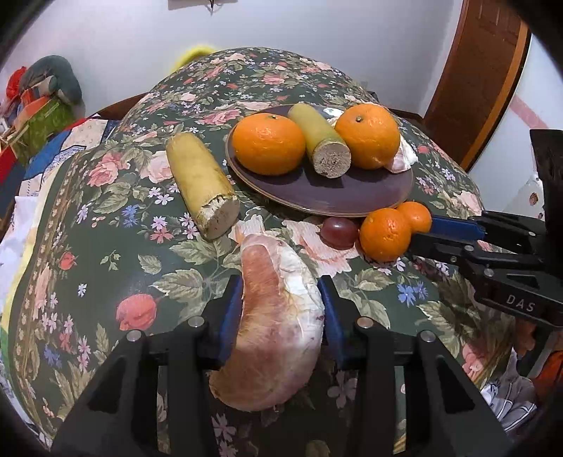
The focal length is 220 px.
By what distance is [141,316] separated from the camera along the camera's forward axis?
0.322 feet

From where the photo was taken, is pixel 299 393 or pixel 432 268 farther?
pixel 432 268

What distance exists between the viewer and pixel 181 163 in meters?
0.153

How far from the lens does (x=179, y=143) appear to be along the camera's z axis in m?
0.165

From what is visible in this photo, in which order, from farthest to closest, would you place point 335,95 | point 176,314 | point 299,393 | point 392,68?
point 392,68 → point 335,95 → point 176,314 → point 299,393

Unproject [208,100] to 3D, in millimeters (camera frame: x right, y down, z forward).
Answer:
(-131, -225, 323)

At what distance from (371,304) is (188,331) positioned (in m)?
0.102

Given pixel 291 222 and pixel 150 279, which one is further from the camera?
pixel 291 222

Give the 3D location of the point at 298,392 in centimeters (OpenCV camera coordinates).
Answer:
(0.9, 8.2, 8.3)

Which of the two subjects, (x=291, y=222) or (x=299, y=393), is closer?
(x=299, y=393)

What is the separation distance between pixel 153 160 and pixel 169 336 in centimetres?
18.5

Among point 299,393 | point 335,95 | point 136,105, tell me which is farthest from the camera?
point 136,105

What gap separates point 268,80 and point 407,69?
72.54 inches

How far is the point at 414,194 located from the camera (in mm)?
190

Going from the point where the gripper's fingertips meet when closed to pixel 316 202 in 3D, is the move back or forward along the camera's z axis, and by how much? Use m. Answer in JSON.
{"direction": "forward", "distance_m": 0.037}

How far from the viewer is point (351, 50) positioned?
45.15 inches

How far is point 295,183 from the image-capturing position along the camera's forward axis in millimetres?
185

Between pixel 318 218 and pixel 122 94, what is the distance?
1.599 metres

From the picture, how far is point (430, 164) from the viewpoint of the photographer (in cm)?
26.2

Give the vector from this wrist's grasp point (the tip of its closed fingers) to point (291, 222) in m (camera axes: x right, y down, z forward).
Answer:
(0.008, -0.038, 0.028)

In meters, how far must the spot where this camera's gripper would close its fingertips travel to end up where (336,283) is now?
0.034

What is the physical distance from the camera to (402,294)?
121mm

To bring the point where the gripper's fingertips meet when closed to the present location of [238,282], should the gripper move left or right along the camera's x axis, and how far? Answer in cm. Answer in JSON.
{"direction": "left", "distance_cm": 2.2}

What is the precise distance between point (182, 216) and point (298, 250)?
0.089 metres

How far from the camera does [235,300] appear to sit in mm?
96

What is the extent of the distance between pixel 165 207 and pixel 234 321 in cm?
11.3

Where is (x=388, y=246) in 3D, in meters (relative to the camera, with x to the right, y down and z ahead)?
(0.067, 0.013, 0.125)
